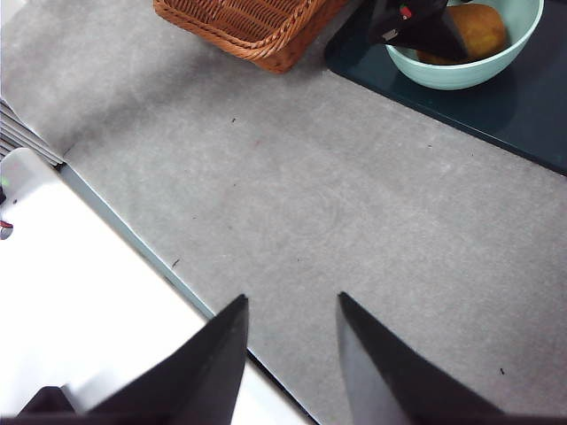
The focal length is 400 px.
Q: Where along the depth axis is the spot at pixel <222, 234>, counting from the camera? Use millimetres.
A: It's 367 millimetres away.
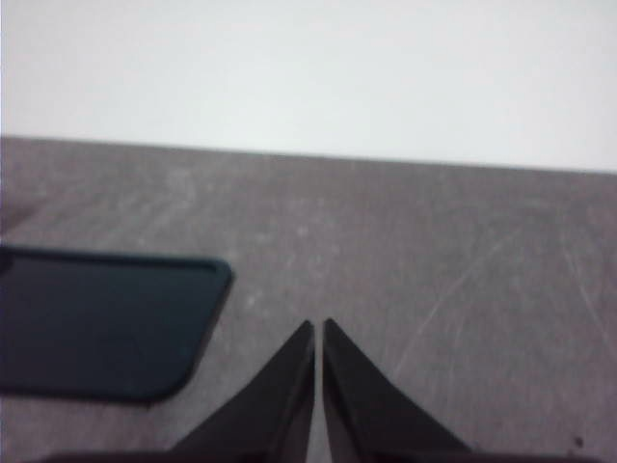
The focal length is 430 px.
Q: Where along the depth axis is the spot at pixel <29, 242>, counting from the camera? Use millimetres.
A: It's 435 millimetres away.
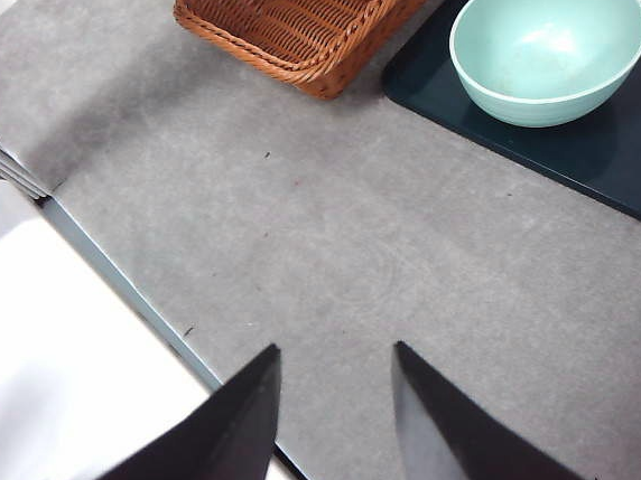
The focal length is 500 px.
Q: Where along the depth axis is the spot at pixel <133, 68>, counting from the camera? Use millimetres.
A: It's 538 millimetres away.
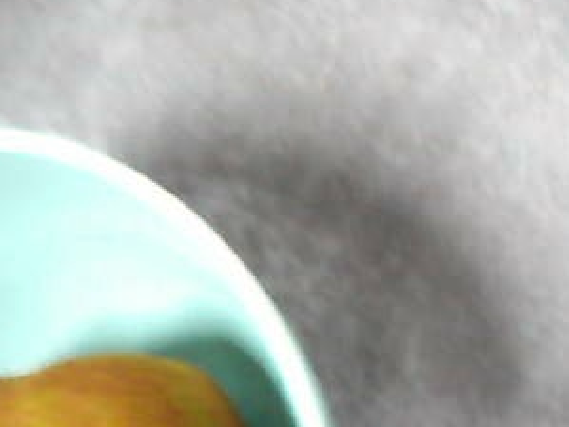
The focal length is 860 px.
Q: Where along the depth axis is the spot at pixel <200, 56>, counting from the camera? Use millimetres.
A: It's 186 millimetres away.
